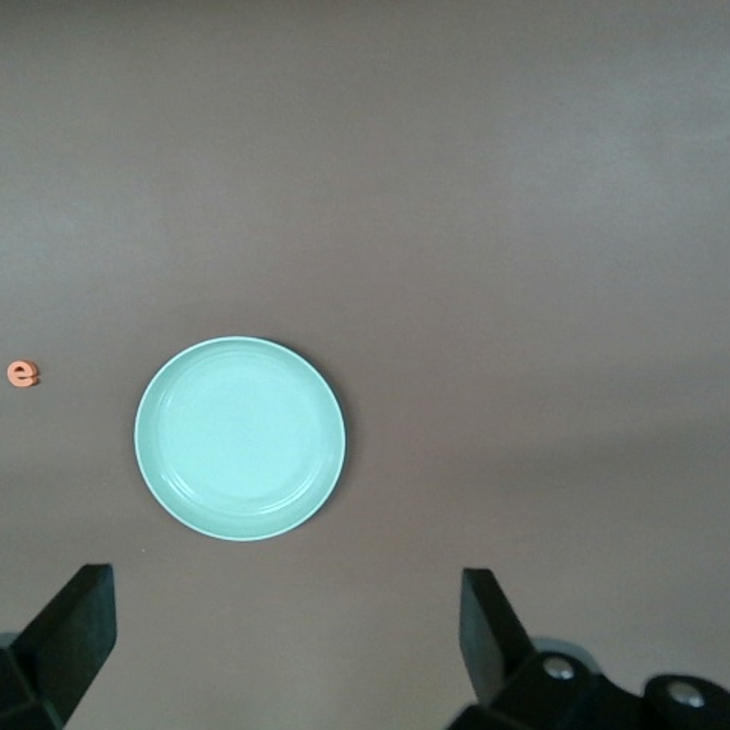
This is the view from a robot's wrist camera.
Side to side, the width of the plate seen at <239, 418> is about 0.199 metres.
